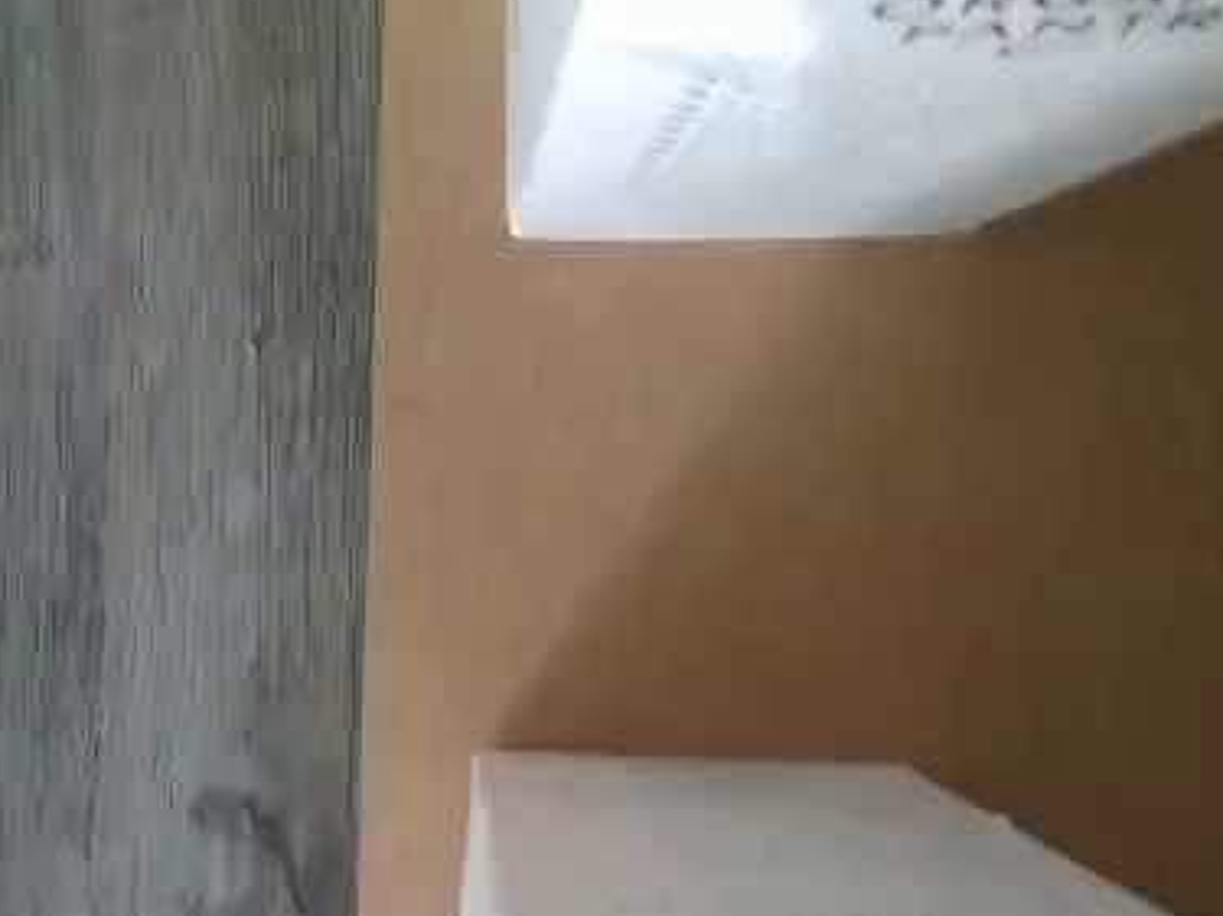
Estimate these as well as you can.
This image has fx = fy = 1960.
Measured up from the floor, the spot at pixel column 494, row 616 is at 3 inches.
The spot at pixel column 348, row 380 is 0 inches above the floor.
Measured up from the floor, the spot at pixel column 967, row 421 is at 3 inches.
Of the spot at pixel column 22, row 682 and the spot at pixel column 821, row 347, the spot at pixel column 22, row 682 is lower.
